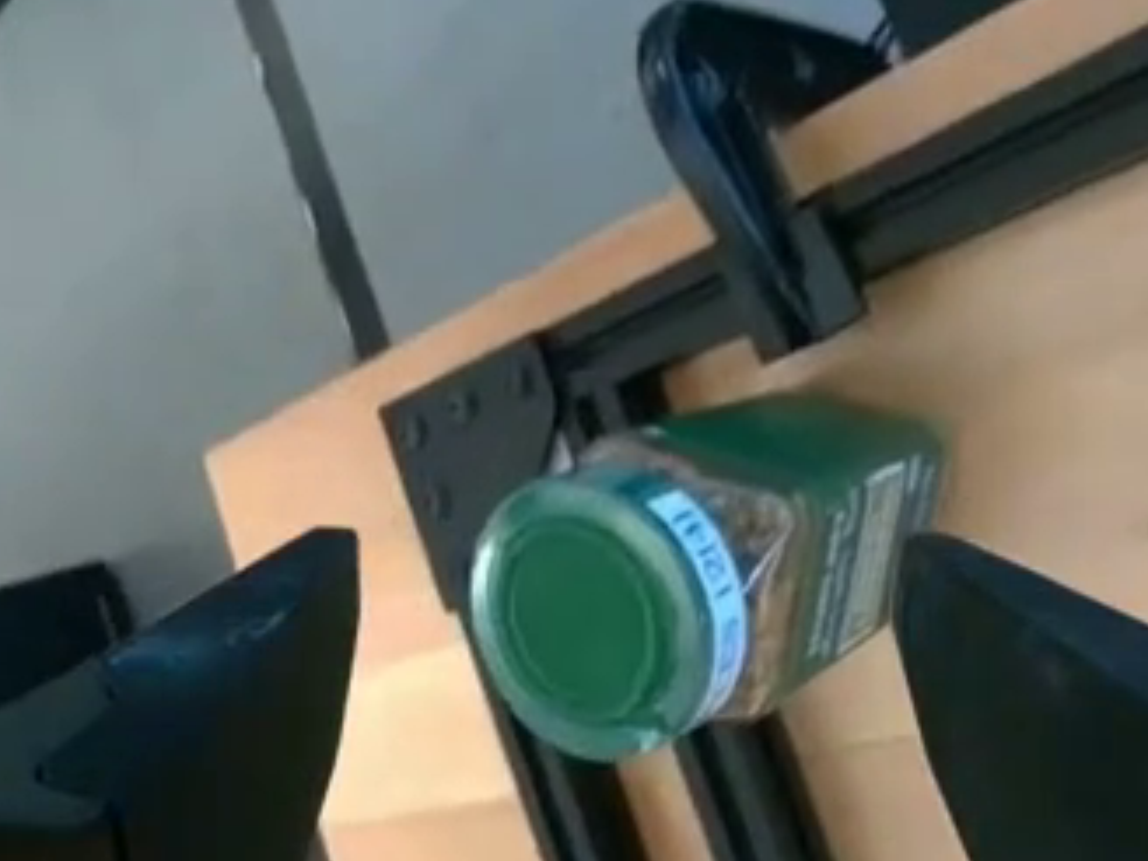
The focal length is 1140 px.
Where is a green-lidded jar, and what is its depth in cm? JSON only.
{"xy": [687, 561], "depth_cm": 16.8}
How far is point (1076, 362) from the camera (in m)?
0.224
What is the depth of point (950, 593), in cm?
9.5
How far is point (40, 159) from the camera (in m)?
1.960
